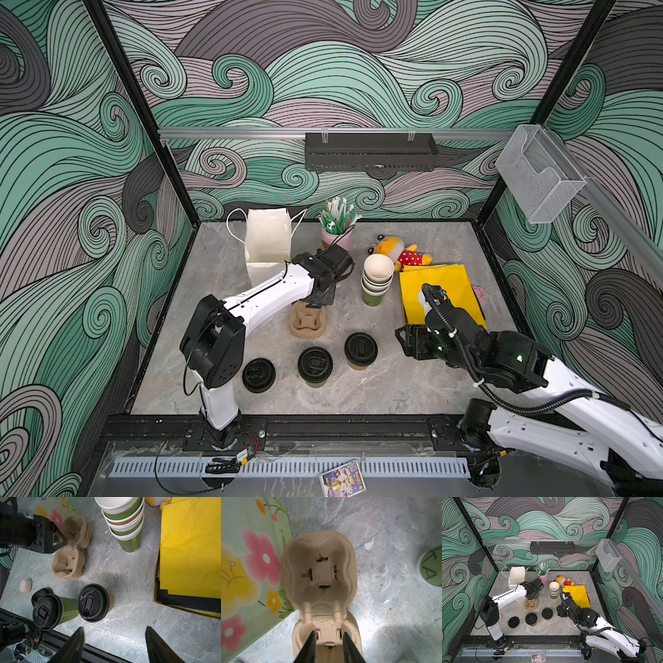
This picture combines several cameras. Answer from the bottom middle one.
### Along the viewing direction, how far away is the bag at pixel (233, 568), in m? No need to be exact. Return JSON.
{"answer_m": 0.08}

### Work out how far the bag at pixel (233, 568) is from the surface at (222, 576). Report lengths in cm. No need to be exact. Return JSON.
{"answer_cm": 1}

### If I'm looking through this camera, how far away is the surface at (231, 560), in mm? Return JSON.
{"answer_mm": 76}

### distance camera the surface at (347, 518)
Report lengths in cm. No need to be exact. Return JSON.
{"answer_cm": 20}

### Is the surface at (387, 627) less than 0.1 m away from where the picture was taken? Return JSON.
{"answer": false}

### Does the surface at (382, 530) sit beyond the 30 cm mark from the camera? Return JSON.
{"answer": false}

